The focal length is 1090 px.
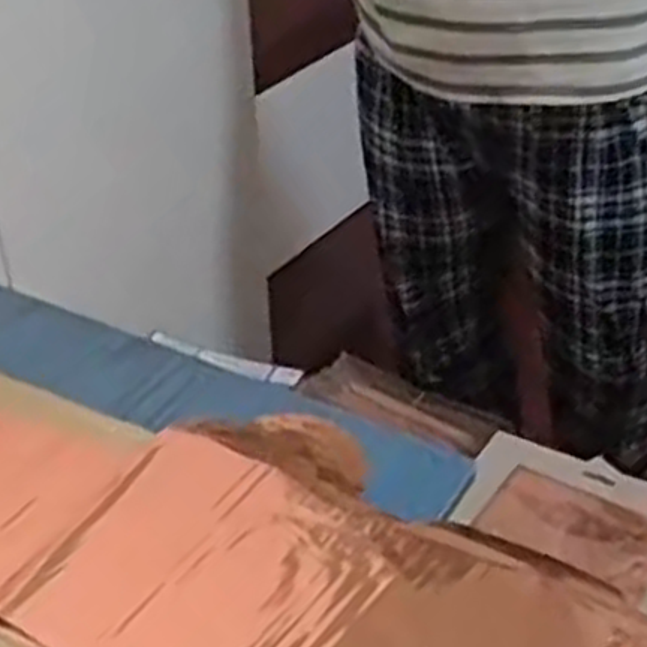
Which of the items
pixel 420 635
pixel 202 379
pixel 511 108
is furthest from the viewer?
pixel 511 108

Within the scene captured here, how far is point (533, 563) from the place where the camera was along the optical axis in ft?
1.89

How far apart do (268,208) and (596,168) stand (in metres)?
0.62

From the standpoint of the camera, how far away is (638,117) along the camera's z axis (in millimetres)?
1111

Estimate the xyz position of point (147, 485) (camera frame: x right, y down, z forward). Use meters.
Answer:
(-0.095, 0.088, 0.595)

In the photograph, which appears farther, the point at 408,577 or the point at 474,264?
the point at 474,264

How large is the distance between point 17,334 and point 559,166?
1.932ft

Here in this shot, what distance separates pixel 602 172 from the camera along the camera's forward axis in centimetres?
111.3

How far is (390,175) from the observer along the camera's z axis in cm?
123.8

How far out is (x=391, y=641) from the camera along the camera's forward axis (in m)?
0.51

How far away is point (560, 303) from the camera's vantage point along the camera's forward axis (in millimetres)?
1218

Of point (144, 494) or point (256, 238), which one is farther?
point (256, 238)

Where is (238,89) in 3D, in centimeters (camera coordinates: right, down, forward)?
(-11.3, -31.7, 148.5)

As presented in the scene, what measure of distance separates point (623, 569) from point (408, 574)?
34.2cm

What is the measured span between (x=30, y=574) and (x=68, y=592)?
0.03m

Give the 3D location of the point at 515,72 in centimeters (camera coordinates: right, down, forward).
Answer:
(18.5, -24.1, 104.4)

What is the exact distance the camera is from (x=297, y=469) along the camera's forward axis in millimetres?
624

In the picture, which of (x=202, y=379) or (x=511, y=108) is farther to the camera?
(x=511, y=108)

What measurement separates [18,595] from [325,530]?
15.7 cm

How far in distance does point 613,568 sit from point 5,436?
462 millimetres

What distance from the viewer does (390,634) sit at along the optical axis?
1.693 feet

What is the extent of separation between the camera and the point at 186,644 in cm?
50.7

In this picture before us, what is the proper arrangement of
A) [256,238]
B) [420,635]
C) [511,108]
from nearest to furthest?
[420,635] < [511,108] < [256,238]
